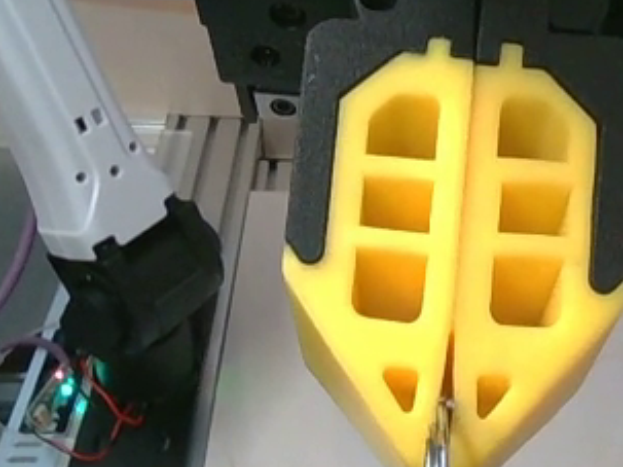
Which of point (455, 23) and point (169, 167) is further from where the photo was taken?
point (169, 167)

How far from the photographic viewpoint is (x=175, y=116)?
0.800 m

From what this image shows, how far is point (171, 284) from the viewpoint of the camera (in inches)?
18.46

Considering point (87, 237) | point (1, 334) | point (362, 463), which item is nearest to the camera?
point (87, 237)

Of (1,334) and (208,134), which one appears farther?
(208,134)

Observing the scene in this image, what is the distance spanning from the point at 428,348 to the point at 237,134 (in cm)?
68.4

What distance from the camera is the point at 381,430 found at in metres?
0.111

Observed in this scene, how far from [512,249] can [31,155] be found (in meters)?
0.359

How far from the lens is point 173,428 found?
53.3cm

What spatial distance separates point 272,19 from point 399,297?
2.36 inches

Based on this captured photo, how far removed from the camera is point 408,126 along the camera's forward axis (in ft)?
0.406

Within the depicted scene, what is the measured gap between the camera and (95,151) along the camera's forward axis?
0.434 metres

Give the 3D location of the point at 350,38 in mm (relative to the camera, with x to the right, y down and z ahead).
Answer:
(6, -30, 124)

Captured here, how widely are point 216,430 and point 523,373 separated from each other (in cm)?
45.5

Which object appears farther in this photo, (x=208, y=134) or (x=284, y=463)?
(x=208, y=134)

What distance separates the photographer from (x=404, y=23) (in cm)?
12.5

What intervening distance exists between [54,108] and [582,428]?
383mm

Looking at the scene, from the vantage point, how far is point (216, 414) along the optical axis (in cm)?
55.1

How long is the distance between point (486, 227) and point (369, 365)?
0.084 ft

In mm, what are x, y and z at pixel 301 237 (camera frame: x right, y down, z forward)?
(-1, 1, 117)

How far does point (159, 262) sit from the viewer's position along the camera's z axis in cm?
46.4

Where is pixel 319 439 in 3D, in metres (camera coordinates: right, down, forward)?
(0.007, 0.135, 0.534)

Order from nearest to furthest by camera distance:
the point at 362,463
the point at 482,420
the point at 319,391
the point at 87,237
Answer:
the point at 482,420
the point at 87,237
the point at 362,463
the point at 319,391
